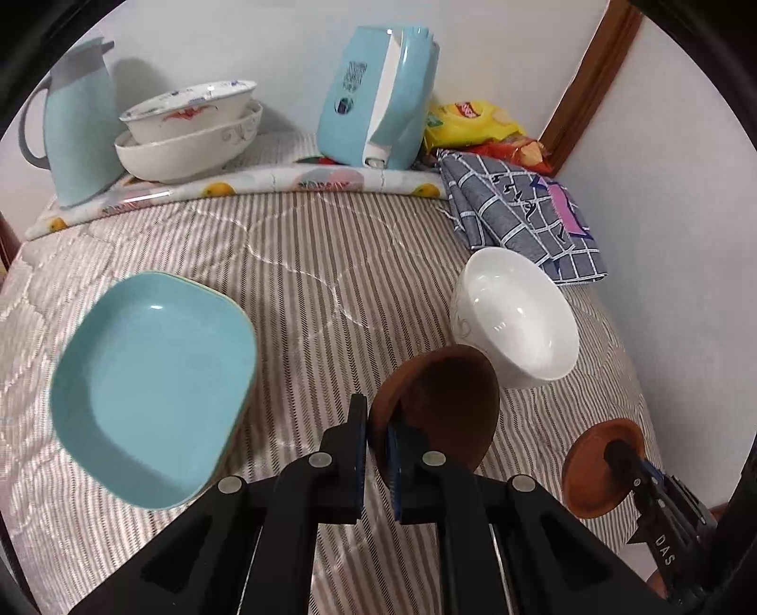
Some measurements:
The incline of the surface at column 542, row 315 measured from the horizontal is 50°.
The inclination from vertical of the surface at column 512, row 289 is 47°.
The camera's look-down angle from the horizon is 53°.
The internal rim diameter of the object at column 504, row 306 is 11.6 cm.
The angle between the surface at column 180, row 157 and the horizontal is 76°.
